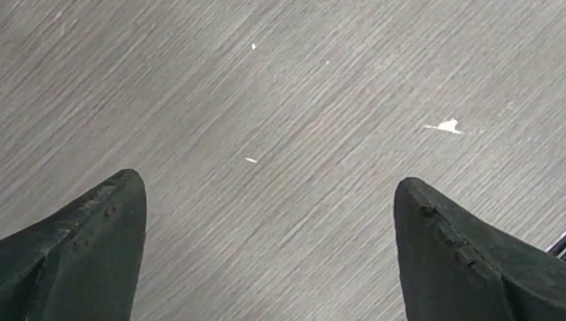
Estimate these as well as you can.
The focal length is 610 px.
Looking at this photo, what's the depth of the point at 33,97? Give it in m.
0.375 m.
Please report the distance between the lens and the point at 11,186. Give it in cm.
38.5 cm.
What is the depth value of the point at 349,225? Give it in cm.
38.3 cm.
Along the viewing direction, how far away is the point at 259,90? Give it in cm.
37.0 cm.
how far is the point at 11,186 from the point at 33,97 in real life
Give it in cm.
5.8 cm.
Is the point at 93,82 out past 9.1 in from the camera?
Yes.
